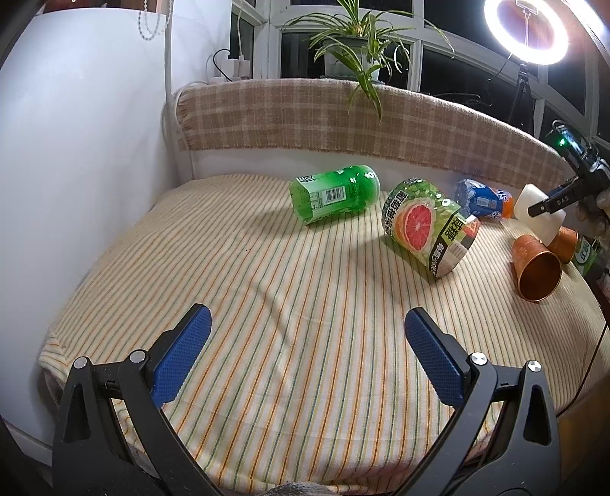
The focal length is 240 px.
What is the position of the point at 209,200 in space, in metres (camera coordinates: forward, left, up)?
(0.364, 0.160, 0.069)

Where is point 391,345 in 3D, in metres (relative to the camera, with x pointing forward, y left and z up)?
(0.174, -0.072, -0.086)

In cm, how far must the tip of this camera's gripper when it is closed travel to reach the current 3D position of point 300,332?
6.8

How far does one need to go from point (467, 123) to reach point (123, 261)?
1.962 ft

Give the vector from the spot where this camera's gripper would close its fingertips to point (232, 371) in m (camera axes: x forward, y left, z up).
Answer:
(0.022, 0.055, -0.062)

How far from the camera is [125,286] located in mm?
204

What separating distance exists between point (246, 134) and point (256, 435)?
1.467 feet

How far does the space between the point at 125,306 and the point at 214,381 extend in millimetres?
130

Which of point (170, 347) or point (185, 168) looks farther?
point (185, 168)

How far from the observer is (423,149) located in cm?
37.4

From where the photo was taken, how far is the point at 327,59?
40.9 centimetres

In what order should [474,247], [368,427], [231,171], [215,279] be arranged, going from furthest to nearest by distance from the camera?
[231,171], [474,247], [215,279], [368,427]

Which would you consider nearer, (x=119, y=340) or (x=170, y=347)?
(x=170, y=347)

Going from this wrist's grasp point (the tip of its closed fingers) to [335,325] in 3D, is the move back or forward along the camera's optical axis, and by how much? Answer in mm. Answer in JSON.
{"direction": "forward", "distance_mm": 61}

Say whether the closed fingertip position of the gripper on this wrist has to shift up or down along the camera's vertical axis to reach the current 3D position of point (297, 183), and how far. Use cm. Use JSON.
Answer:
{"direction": "up", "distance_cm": 11.0}

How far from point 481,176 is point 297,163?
0.388 m

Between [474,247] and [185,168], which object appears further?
[185,168]

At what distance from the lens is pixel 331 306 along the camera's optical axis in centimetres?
20.8

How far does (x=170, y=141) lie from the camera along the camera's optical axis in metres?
0.413

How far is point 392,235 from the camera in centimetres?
26.8

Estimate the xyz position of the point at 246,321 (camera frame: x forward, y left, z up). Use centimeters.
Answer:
(19.1, 5.1, -6.8)

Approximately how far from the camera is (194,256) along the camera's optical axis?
253mm

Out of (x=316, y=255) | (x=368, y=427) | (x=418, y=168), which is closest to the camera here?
(x=368, y=427)

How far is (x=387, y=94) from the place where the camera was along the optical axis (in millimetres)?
329

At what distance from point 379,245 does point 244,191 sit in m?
0.245

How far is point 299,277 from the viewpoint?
0.237 m

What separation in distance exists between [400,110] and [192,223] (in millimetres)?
387
